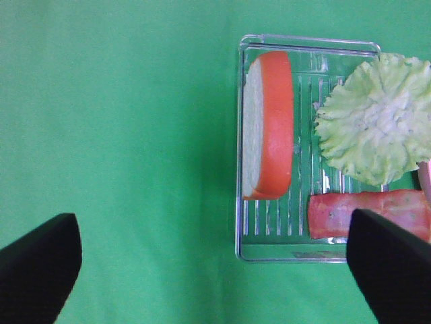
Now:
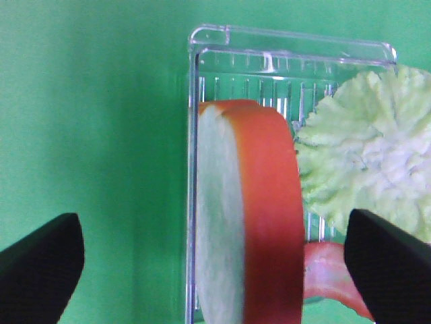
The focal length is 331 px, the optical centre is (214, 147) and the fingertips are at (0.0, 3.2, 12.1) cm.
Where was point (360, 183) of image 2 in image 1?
[364, 138]
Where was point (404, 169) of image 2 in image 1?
[392, 121]
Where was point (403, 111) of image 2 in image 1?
[387, 82]
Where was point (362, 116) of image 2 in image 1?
[362, 93]
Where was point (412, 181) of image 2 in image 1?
[398, 129]
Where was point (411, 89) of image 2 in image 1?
[390, 67]
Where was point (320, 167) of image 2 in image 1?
[335, 133]
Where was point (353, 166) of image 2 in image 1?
[358, 128]
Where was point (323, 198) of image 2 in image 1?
[339, 155]
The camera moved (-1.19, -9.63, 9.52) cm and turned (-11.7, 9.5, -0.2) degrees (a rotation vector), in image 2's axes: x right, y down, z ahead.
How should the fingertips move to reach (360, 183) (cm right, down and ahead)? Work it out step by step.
Same point in image 1: (364, 138)
Lens distortion: small
With the camera's turn undone = (364, 138) rotated by (11.7, -9.5, 0.2) degrees = (305, 72)
Shift in y = 72 − 183 = -111 px
Pixels from centre = 72 − 147 = -75 px
Depth = (focal length × move down − pixels from centre × move ahead) / shift = (331 × (-9.63) − (-75) × 9.52) / (-111) = (-3187.53 − (-714)) / (-111) = -2473.53 / (-111) = 22.3 cm
Right of the camera = (x − centre x) × depth / focal length = (360 − 214) × 22.3 / 331 = 9.8 cm
Down from the camera = (y − centre y) × depth / focal length = (183 − 147) × 22.3 / 331 = 2.4 cm
Offset = (right, down, depth) − fingertips = (9.8, 2.4, 22.3) − (0.0, 3.2, 12.1) = (9.8, -0.8, 10.2) cm
Between the fingers? no
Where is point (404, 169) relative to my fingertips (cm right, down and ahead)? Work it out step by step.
Same point in image 1: (392, 121)
Lens distortion: small
With the camera's turn undone = (392, 121) rotated by (11.7, -9.5, 0.2) degrees = (331, 56)
Shift in y = 56 − 169 = -113 px
Pixels from centre = 56 − 147 = -91 px
Depth = (focal length × move down − pixels from centre × move ahead) / shift = (331 × (-9.63) − (-91) × 9.52) / (-113) = (-3187.53 − (-866.32)) / (-113) = -2321.21 / (-113) = 20.5 cm
Right of the camera ≈ 11.6 cm
Down from the camera ≈ 1.3 cm
Offset = (right, down, depth) − fingertips = (11.6, 1.3, 20.5) − (0.0, 3.2, 12.1) = (11.6, -1.9, 8.4) cm
Between the fingers? no
